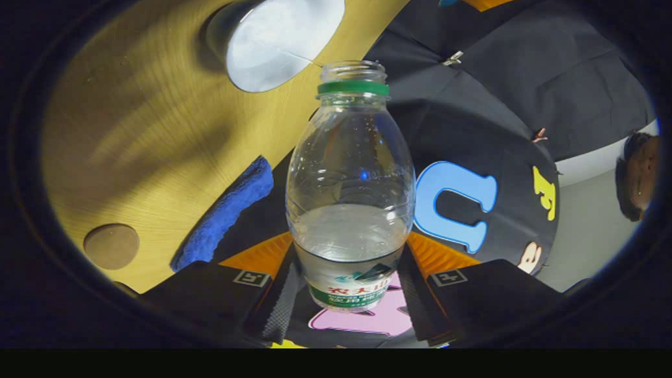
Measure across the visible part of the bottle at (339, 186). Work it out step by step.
Real span ≈ 6.2 cm
Edges: (285, 186), (413, 186)
Span in pixels = 413 - 285 = 128 px
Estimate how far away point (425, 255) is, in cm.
10.2
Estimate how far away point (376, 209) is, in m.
0.09
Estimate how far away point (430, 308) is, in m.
0.06
